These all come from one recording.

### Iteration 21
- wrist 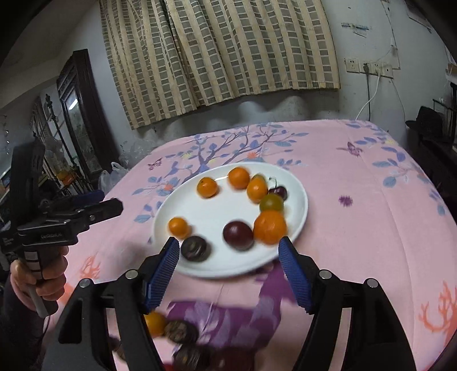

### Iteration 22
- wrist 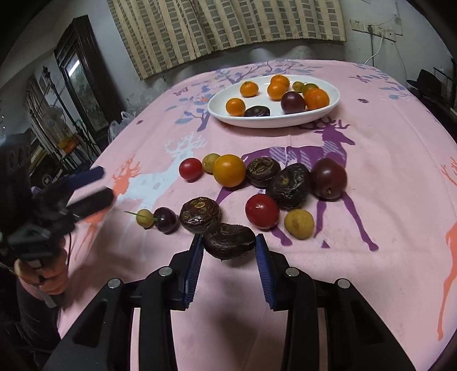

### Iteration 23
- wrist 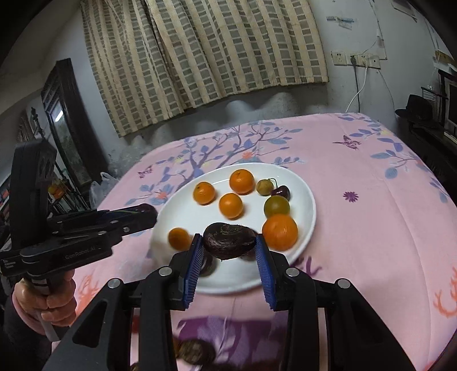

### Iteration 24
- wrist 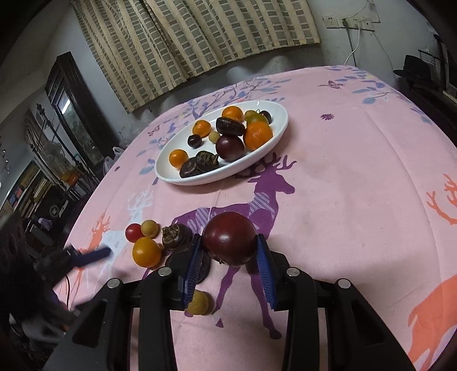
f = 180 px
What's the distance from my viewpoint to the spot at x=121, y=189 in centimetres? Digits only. 38.2
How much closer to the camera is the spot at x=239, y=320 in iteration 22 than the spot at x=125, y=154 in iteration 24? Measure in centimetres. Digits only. 45.4
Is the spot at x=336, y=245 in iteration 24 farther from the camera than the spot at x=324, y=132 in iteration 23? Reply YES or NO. NO
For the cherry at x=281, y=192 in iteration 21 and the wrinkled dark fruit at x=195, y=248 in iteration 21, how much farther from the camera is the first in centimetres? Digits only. 5.0
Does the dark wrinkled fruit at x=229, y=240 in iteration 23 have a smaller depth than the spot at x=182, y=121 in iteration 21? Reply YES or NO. YES
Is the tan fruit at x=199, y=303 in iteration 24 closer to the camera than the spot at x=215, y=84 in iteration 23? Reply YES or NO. YES
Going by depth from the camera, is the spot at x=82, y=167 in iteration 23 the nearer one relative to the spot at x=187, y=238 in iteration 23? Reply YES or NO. NO
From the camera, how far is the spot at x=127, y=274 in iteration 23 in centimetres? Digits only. 24.7
